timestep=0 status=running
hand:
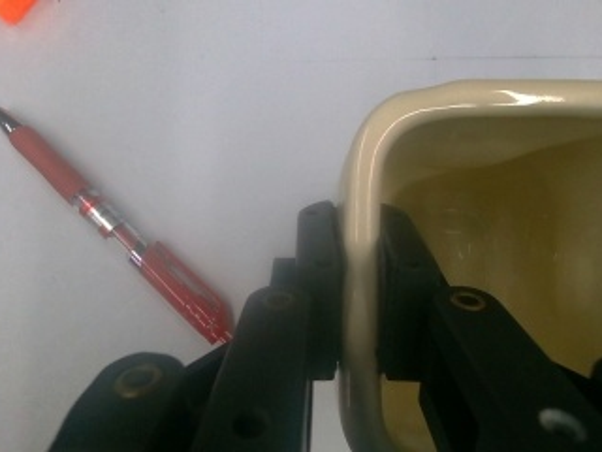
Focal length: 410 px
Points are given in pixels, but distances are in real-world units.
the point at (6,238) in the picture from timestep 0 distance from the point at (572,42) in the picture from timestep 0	28.1 cm
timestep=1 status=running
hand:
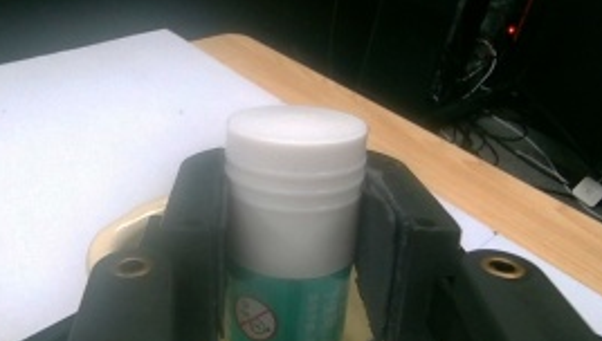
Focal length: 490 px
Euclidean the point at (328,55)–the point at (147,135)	118.0 cm
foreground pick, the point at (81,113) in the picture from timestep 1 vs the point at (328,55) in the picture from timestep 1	the point at (81,113) in the picture from timestep 1
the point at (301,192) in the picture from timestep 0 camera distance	18.7 cm
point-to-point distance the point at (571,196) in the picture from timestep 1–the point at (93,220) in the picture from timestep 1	151.0 cm
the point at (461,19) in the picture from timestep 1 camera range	163.7 cm
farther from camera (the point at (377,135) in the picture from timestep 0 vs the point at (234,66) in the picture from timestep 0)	the point at (234,66) in the picture from timestep 0
